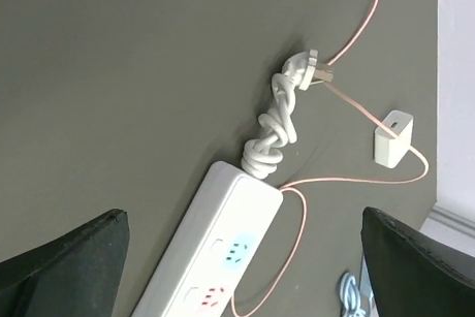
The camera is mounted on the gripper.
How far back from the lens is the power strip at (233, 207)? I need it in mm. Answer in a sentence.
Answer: I'd say 304 mm.
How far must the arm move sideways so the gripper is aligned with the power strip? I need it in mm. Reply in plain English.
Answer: 7 mm to the left to line up with the power strip.
